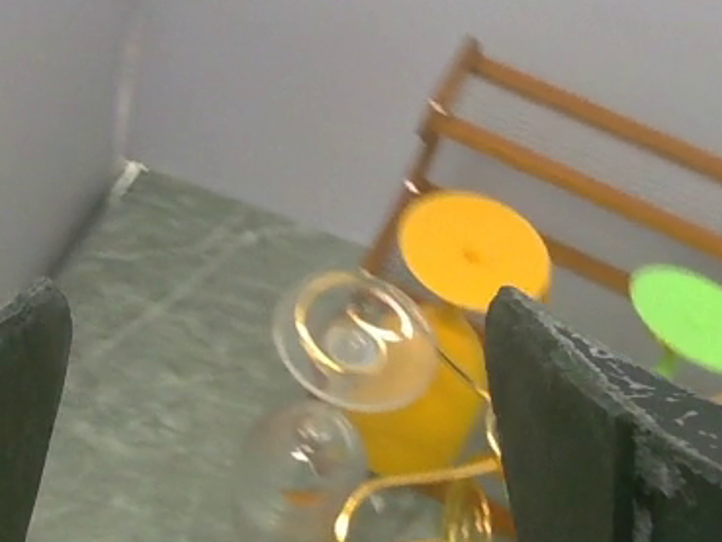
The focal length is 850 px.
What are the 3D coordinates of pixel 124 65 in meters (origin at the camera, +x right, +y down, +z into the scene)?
(-0.227, -0.197, 0.784)

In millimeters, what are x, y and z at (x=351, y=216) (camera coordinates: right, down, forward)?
(-11, -57, 868)

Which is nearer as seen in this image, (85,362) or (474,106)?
(474,106)

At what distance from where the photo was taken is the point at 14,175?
2.077 ft

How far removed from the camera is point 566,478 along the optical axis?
0.106m

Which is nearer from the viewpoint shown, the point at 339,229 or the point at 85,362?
the point at 85,362

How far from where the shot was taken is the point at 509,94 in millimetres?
621

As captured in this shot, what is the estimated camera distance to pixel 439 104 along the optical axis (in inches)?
21.94

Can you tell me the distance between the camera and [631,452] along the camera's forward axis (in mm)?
86

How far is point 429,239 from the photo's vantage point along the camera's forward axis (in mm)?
419

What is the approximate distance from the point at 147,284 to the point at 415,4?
349 mm

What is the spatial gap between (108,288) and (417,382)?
48.8 centimetres

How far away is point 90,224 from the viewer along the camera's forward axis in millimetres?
832

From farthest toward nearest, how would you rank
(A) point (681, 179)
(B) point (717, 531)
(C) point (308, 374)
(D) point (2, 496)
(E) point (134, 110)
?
(E) point (134, 110) > (A) point (681, 179) > (C) point (308, 374) > (D) point (2, 496) > (B) point (717, 531)

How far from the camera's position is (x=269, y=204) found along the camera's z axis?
34.78 inches

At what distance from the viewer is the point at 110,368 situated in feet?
2.343

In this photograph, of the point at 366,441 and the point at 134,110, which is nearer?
the point at 366,441

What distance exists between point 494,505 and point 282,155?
0.378 metres

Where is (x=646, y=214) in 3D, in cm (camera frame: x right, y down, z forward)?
(18.3, -3.8, 55.3)

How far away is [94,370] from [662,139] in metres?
0.485

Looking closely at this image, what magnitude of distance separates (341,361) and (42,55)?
393 mm

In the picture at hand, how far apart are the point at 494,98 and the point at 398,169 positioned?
20.7 cm

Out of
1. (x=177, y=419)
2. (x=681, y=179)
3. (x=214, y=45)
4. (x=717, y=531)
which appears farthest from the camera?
(x=214, y=45)
